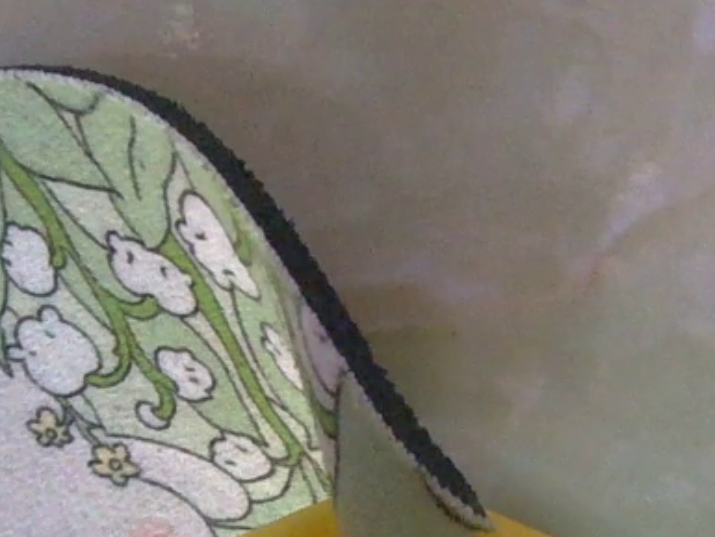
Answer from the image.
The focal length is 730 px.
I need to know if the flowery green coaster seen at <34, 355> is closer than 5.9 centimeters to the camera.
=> No.
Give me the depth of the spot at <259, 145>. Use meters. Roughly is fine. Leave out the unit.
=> 0.09
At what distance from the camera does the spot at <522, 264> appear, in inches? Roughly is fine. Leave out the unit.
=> 4
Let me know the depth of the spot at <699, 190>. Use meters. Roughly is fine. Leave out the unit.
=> 0.09
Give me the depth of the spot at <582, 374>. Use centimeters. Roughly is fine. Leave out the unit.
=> 10
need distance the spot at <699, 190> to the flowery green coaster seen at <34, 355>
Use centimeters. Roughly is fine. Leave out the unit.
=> 9
